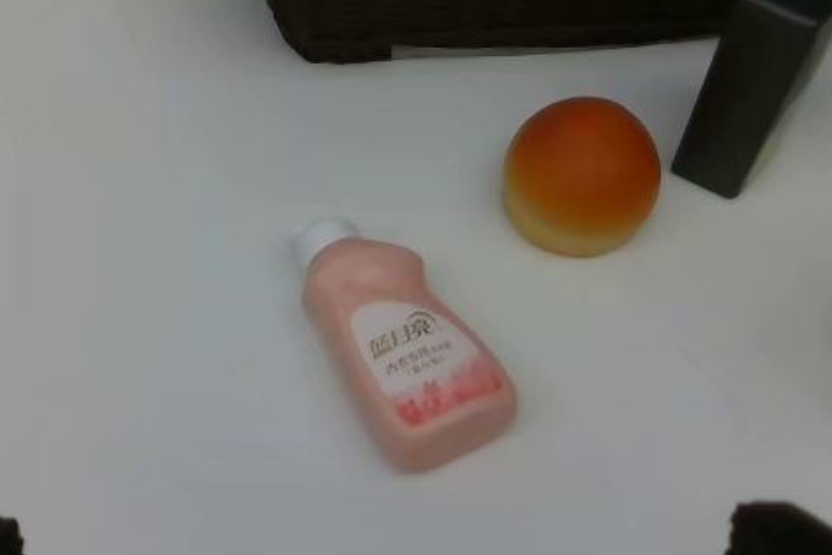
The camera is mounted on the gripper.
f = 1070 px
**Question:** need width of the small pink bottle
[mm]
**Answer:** 50

